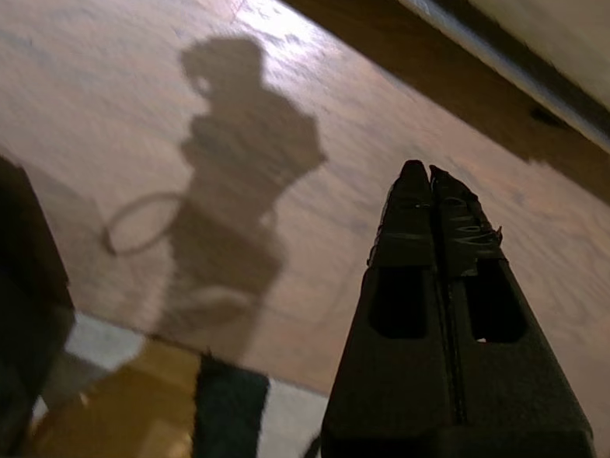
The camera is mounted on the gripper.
[request] Which lies at a shorter distance from the camera: the point at [69, 221] or the point at [562, 318]?
[reply] point at [69, 221]
[request] Checking: how far is the point at [315, 127] from the point at [562, 318], in mm?
[reply] 425
[request] Camera distance of the point at [216, 302], in mm?
[reply] 597
[request] camera to the point at [315, 127] distance pls
[mm]
[reply] 534
[request] Not the pixel distance, the real one: how far is the point at [80, 196] from the point at [216, 302], in mm?
[reply] 179
